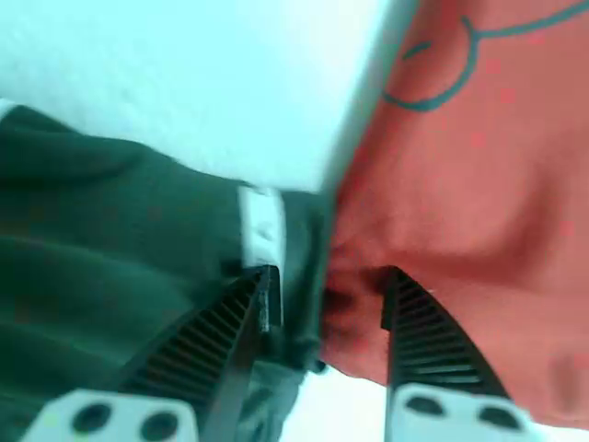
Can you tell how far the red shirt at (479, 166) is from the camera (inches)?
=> 4.5
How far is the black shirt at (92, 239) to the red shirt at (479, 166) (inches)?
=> 4.5
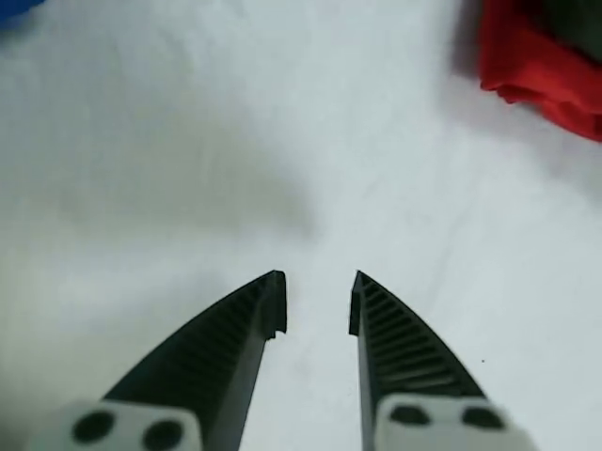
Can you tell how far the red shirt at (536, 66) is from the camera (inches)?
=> 4.6
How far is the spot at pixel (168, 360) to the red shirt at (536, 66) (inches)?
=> 4.8
